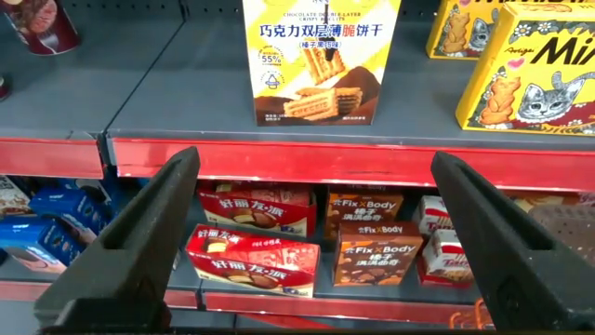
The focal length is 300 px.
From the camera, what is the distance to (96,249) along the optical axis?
0.074 meters

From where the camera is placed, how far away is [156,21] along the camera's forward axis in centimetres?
50.6

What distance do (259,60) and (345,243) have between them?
35.0 cm

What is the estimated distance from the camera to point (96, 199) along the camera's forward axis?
649 mm

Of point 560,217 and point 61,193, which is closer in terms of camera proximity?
point 560,217

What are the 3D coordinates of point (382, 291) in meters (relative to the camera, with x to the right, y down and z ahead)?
(0.172, 0.244, 0.595)

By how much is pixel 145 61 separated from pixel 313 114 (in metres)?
0.261

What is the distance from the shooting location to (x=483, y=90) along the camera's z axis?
27.1 centimetres

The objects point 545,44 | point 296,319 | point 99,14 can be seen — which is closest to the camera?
point 545,44

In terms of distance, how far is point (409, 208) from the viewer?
63.1 cm

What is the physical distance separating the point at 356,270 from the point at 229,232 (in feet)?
0.808

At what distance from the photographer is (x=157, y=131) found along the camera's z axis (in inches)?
12.14

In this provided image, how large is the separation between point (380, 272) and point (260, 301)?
240 mm

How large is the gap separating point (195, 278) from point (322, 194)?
315mm

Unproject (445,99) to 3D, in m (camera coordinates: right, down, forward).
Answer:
(0.170, -0.076, 0.342)

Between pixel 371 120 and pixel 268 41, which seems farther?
pixel 371 120

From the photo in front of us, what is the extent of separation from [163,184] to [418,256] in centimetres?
62.3

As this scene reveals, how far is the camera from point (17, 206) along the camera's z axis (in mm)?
692

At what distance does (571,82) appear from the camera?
25.9 centimetres

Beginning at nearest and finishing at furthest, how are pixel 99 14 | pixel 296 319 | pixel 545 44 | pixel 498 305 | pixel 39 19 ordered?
pixel 498 305
pixel 545 44
pixel 39 19
pixel 99 14
pixel 296 319

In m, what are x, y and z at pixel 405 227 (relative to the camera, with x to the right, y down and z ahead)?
(0.192, 0.105, 0.526)

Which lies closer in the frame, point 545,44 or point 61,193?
point 545,44

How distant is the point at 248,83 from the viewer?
1.211 ft
